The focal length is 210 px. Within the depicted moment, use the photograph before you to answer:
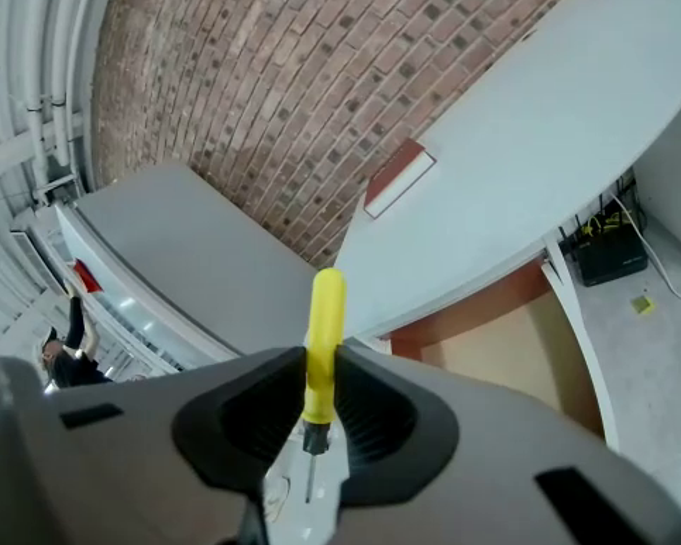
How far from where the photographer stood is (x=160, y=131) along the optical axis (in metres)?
0.71

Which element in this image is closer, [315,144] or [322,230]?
[315,144]

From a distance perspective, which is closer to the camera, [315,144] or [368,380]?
[368,380]

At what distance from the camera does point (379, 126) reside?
0.59 m

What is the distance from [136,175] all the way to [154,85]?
0.50 meters

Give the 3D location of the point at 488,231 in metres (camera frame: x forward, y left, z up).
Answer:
(0.173, -0.135, 0.034)

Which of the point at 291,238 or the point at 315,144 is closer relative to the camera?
the point at 315,144

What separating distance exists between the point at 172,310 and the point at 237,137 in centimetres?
68.2

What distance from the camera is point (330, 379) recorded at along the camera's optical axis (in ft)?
0.38

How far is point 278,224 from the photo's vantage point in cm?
93.6

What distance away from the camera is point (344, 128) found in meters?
0.61

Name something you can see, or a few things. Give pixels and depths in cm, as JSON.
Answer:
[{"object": "screwdriver", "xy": [323, 328], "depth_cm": 11.6}]

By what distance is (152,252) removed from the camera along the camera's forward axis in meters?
0.52

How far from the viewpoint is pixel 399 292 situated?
234 millimetres

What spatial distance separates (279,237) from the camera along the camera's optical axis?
98.7cm

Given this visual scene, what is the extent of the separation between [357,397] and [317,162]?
775mm

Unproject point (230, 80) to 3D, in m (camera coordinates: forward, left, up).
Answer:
(0.540, 0.397, 0.697)

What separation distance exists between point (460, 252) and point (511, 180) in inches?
3.75
